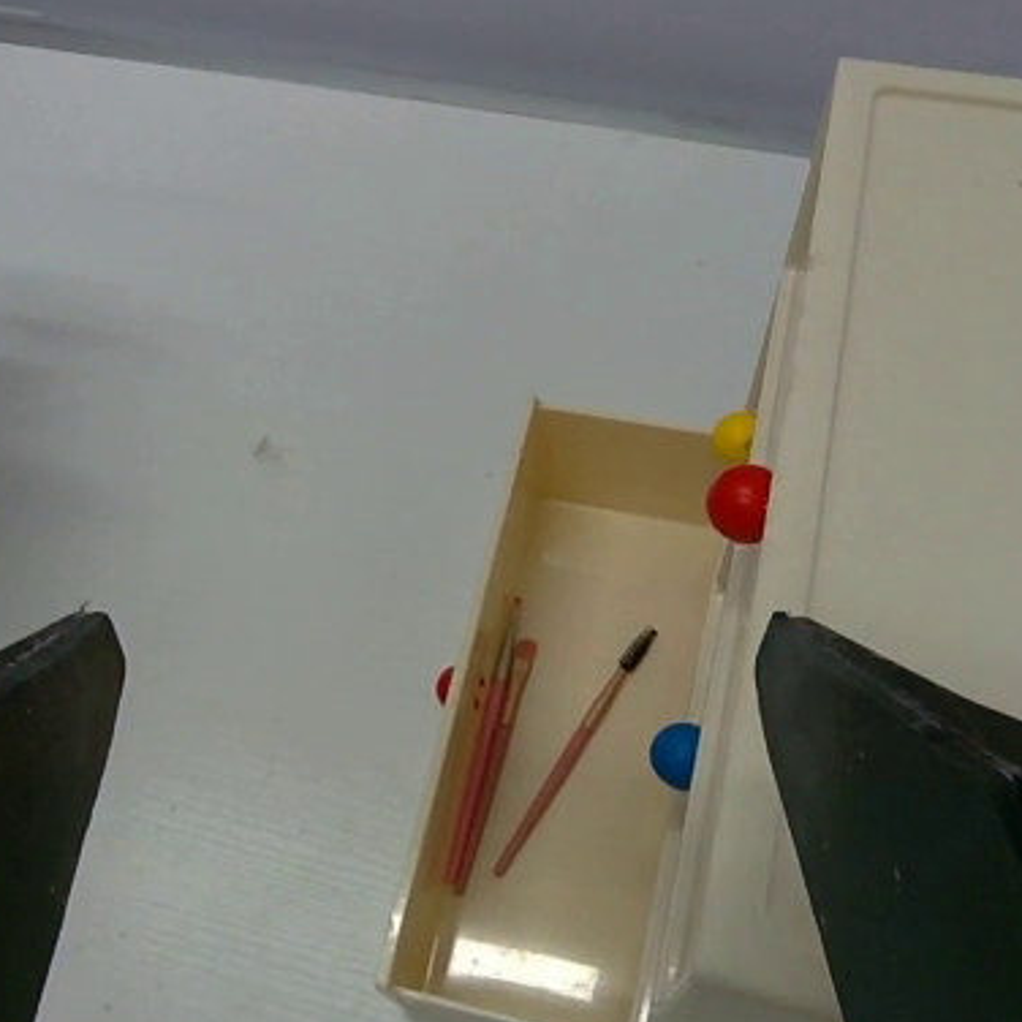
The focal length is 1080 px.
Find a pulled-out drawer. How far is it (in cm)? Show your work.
Pixel: (618, 887)
Endpoints: (509, 1021), (638, 421)
Size in pixels = √((638 - 509)² + (1021 - 421)²) = 614 px
Real size ≈ 23.1 cm
Depth = focal length × real size / size in pixels = 1080 × 23.1 / 614 = 40.6 cm
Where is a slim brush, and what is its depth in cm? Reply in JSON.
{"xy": [577, 751], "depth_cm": 42.5}
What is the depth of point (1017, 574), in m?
0.201
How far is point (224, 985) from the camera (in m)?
0.392
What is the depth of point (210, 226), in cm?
59.5
